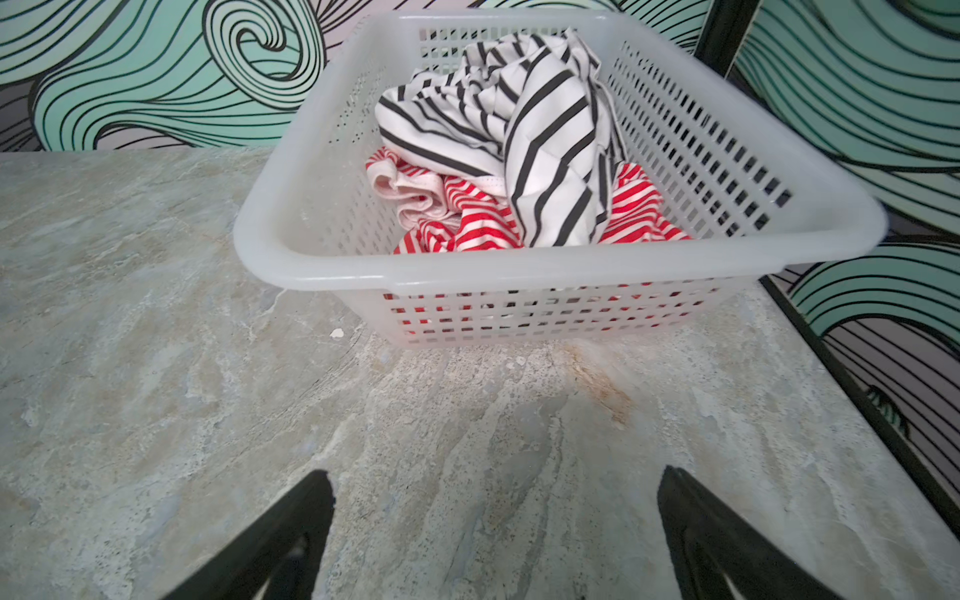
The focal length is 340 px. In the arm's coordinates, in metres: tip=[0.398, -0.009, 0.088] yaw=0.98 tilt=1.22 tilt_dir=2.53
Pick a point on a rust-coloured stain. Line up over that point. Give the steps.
Rust-coloured stain: pixel (598, 379)
Spot straight below the gripper: (477, 546)
Error right in the image ≈ 0.074 m
Error up in the image ≈ 0.082 m
Image right, in the arm's axes = (cos(yaw), sin(yaw)) = (cos(0.98), sin(0.98)) = (0.557, 0.830)
Image up, in the arm's axes = (-sin(yaw), cos(yaw)) = (-0.830, 0.557)
Move = error right × image right + error up × image up = 0.074 × (0.557, 0.830) + 0.082 × (-0.830, 0.557) = (-0.027, 0.107) m
Target = tip + move = (0.398, -0.009) + (-0.027, 0.107) = (0.371, 0.098) m
Length of the move = √((-0.027)² + 0.107²) = 0.110 m
Lined up to begin with (within 0.02 m)? 0.110 ≥ 0.02, so no
